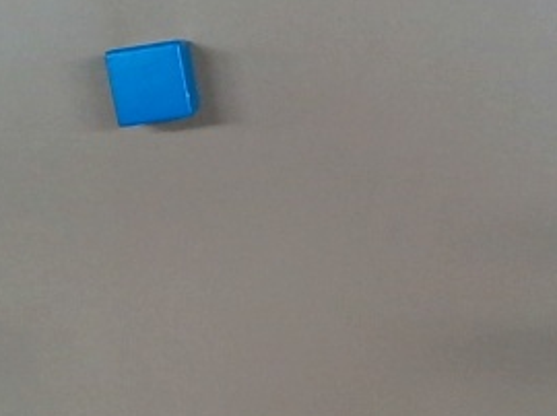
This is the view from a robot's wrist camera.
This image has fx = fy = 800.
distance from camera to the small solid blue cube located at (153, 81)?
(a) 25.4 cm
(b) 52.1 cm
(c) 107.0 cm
b
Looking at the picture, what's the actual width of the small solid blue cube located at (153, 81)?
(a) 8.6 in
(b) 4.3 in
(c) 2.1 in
c
